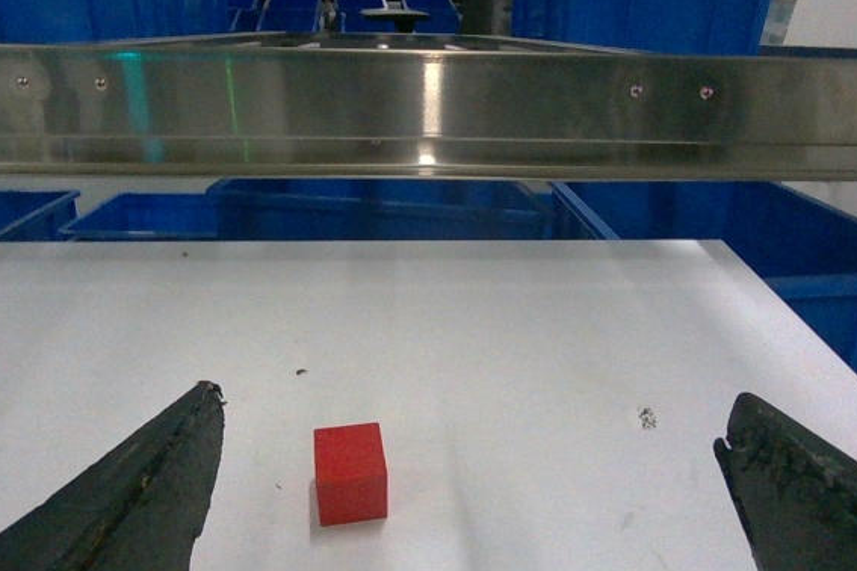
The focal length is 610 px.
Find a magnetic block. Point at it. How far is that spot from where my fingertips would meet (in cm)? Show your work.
Where the fingertips would meet: at (472, 410), depth ≈ 10.1 cm
Magnetic block: at (351, 472), depth ≈ 29.2 cm
Forward = object depth - fingertip depth = 29.2 - 10.1 = 19.1 cm
Right of the fingertips ≈ -4.1 cm
Down from the fingertips ≈ 7.3 cm
Straight-line distance = sqrt(forward^2 + right^2 + down^2) = sqrt(19.1^2 + (-4.1)^2 + 7.3^2) = 20.9 cm
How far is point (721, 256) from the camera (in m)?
0.57
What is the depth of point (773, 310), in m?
0.49
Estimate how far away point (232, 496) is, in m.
0.32
